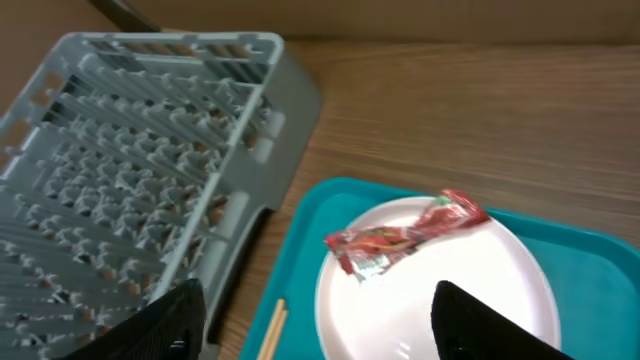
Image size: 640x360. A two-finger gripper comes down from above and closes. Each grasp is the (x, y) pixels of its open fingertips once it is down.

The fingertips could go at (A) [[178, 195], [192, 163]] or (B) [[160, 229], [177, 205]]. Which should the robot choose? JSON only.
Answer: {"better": "B", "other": "misses"}

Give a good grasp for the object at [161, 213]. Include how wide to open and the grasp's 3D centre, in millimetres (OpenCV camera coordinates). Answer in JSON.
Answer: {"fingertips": [[163, 232], [174, 205]], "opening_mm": 36, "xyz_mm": [-191, 51, 415]}

